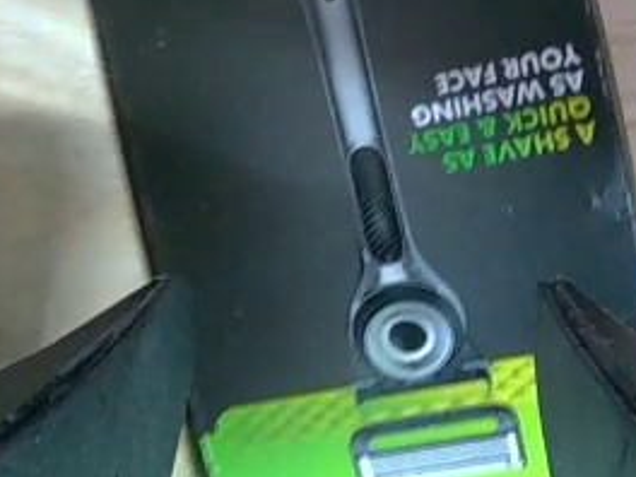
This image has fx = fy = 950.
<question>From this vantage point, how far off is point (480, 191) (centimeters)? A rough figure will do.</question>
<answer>18</answer>
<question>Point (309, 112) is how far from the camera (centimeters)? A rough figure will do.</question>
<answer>19</answer>
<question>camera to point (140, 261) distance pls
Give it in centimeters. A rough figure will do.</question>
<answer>20</answer>
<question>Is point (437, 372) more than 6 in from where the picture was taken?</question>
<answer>Yes.</answer>
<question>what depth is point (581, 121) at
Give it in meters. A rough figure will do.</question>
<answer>0.18</answer>
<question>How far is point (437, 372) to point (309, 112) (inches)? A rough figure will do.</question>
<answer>2</answer>
